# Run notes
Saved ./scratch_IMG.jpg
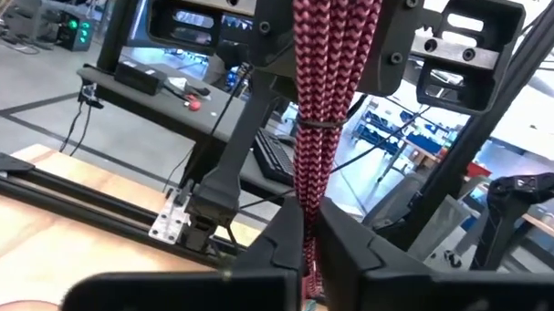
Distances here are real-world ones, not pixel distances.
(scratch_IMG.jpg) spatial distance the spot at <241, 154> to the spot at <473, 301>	51 cm
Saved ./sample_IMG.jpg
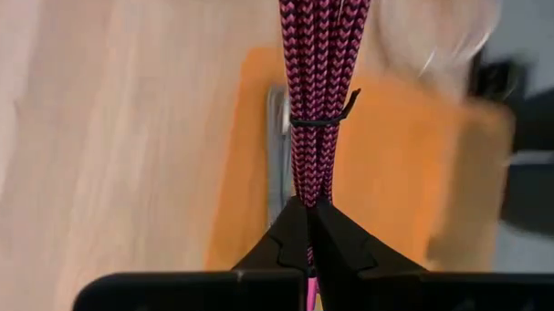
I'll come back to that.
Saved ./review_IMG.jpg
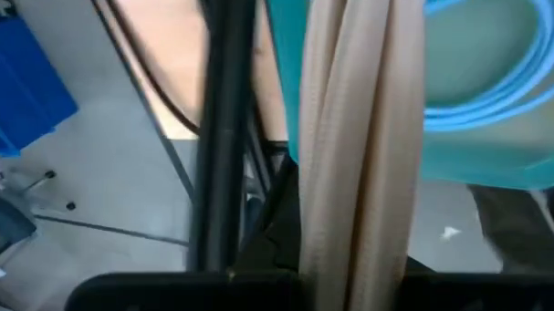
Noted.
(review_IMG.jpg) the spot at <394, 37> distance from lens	6 cm
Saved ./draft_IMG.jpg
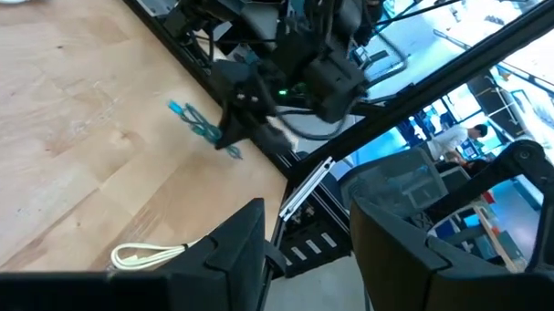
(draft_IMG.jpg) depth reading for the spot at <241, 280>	7 cm
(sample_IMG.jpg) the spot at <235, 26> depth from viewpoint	27 cm
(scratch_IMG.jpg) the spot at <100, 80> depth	81 cm
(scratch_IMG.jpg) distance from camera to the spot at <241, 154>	54 cm
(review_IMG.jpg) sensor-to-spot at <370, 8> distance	6 cm
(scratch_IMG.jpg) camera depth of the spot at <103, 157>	234 cm
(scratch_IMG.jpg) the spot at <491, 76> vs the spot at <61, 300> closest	the spot at <491, 76>
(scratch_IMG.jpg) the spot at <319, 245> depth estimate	9 cm
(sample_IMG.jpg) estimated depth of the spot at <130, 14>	24 cm
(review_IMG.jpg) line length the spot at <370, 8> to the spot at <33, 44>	180 cm
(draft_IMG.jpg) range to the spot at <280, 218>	53 cm
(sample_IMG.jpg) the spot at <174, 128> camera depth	26 cm
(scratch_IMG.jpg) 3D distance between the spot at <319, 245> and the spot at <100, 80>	91 cm
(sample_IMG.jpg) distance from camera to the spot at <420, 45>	31 cm
